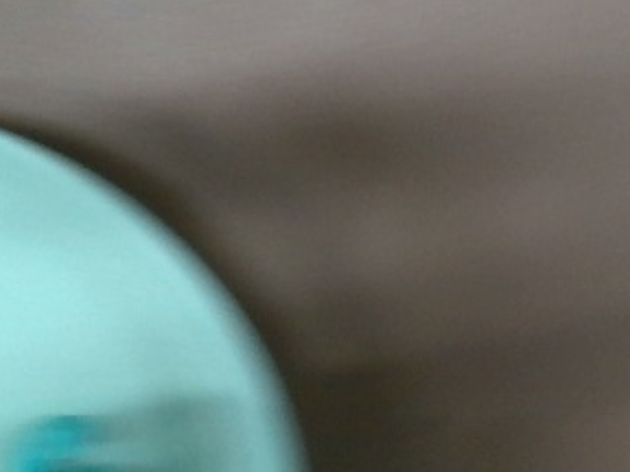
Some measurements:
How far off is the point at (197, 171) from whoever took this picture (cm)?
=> Roughly 20.7 cm.
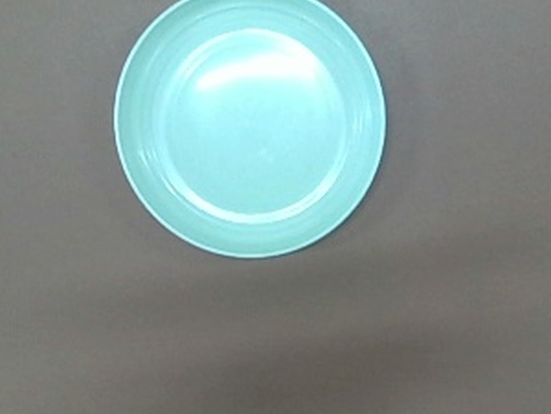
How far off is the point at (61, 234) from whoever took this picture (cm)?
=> Roughly 56.8 cm.
